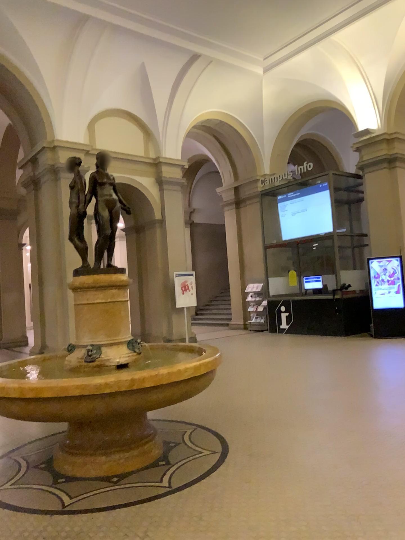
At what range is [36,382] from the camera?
9.47 feet

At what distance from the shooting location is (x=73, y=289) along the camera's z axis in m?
3.61

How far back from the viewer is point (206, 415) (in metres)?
4.49

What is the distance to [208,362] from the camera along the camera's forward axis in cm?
341

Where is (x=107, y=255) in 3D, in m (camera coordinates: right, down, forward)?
(-0.79, -0.07, 3.76)

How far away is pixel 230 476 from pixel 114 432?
3.25ft

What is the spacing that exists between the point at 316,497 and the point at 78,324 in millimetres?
2116

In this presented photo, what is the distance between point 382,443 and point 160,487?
1.78m

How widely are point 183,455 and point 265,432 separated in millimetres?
808

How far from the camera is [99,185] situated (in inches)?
147

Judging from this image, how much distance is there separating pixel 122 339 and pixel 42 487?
1196mm

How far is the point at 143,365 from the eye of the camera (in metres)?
3.34

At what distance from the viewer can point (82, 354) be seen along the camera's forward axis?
3.52m

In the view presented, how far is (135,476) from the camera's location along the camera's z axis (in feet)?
10.6

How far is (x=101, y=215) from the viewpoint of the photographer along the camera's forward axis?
3.73 metres

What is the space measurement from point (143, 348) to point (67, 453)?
1.06 metres

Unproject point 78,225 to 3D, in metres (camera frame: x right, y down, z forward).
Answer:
(-1.04, -0.32, 3.75)

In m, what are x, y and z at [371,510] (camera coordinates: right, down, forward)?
(0.96, 1.39, 2.53)
